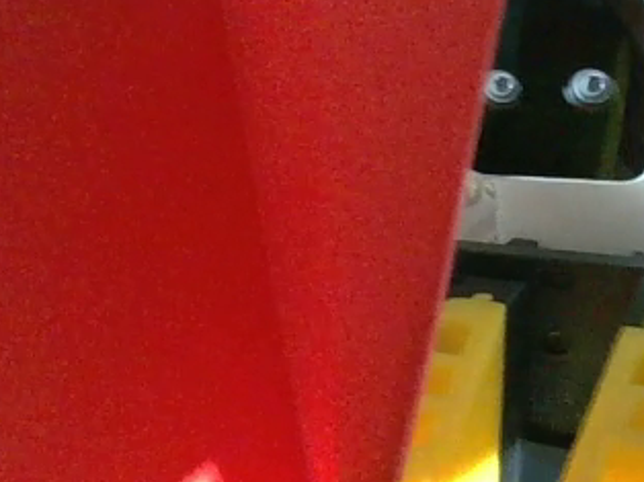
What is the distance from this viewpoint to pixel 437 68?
73mm

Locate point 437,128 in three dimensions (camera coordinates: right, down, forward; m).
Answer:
(0.010, -0.010, 0.073)

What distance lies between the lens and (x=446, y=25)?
72 millimetres

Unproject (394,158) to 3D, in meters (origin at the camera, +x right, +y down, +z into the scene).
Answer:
(0.007, -0.008, 0.083)

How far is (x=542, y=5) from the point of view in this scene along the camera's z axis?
152 mm

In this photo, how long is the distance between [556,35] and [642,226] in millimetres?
48

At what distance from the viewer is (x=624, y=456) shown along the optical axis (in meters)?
0.123

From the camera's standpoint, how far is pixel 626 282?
166 mm

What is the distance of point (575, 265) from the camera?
0.171 m

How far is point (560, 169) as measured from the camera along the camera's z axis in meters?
0.171

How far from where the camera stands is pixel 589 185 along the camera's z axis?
0.173 meters

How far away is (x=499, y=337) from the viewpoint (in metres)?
0.157

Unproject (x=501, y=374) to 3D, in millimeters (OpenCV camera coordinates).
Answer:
(36, 27, 160)
